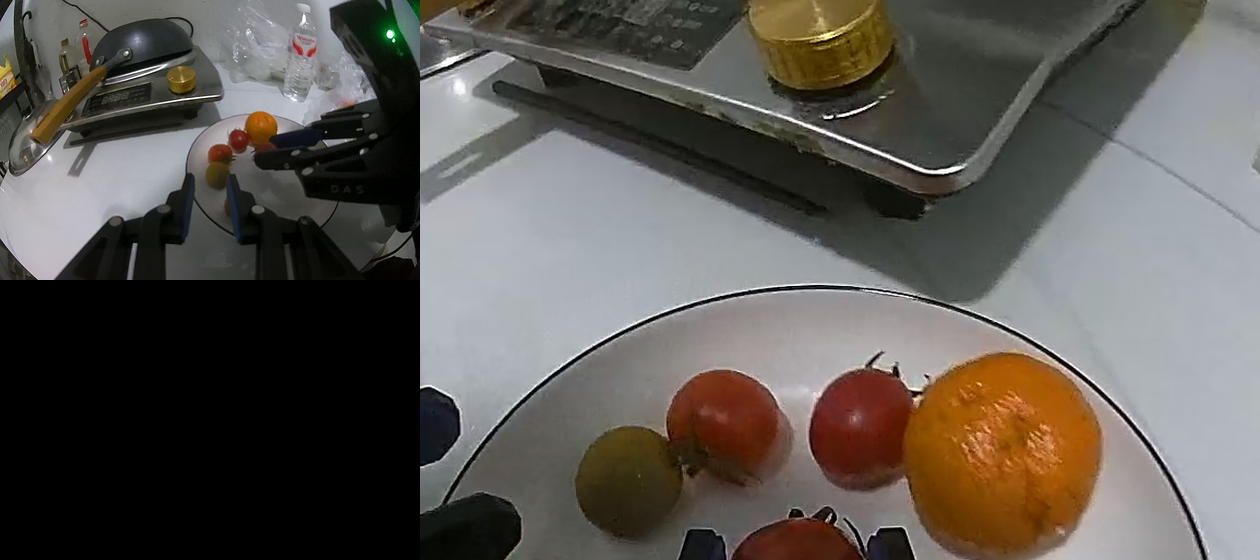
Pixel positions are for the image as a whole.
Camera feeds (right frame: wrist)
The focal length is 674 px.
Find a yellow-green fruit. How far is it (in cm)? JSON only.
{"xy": [629, 480], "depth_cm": 15.1}
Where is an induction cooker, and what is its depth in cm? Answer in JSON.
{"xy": [946, 95], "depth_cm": 17.0}
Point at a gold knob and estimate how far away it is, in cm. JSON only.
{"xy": [821, 30], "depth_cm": 15.9}
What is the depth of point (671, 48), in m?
0.210
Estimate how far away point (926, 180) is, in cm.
16.2
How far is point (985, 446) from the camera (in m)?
0.131
